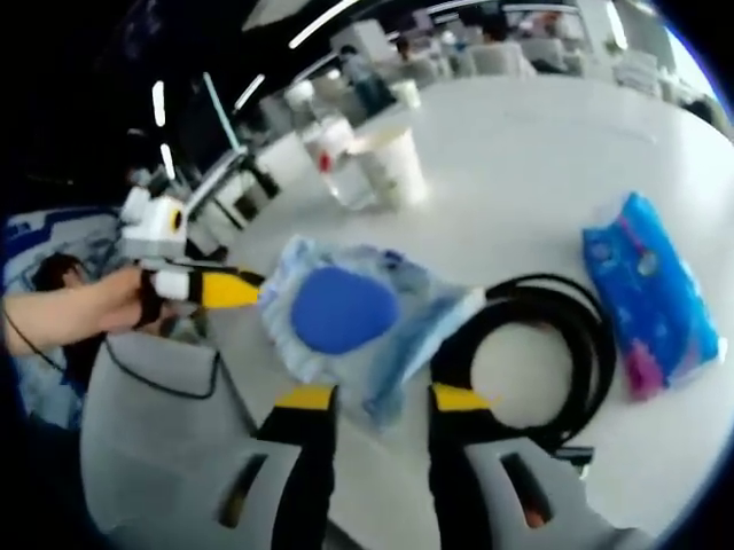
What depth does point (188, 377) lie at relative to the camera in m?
0.203

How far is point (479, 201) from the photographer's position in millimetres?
219

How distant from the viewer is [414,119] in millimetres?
486

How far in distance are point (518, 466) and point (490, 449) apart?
0.036 ft

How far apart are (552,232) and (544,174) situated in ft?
0.307

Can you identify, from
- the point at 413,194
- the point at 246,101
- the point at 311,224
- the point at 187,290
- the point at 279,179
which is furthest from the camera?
the point at 246,101

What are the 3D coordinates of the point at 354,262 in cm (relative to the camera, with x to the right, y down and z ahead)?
(-2.2, -1.7, 23.1)

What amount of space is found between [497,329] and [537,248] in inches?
3.03

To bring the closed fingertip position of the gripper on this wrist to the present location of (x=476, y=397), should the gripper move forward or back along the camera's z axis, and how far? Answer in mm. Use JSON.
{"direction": "back", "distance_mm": 44}

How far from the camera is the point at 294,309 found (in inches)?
8.39

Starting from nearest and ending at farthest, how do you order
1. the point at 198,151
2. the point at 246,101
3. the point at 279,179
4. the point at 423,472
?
the point at 423,472, the point at 198,151, the point at 279,179, the point at 246,101

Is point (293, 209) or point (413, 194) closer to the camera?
point (413, 194)

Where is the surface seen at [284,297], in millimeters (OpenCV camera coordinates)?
(-97, 18, 242)

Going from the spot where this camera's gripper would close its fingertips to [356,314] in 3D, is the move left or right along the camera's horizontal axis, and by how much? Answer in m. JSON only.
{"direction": "left", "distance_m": 0.027}

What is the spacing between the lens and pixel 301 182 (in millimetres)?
507

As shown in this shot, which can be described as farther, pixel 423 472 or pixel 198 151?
pixel 198 151

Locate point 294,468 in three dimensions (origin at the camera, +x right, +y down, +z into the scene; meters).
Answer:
(-0.024, 0.053, 0.051)

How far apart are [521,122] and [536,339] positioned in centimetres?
37.8

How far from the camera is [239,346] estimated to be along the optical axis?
0.797 ft

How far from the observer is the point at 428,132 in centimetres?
39.4

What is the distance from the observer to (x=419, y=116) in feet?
1.617

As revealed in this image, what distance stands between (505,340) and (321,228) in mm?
262

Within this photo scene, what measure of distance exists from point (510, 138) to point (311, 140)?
0.276 meters

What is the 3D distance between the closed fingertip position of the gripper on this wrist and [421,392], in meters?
0.023

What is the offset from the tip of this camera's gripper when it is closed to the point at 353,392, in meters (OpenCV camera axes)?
(-0.027, 0.016, 0.016)

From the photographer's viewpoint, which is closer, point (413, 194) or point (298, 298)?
point (298, 298)

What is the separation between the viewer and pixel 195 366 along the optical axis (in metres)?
0.221
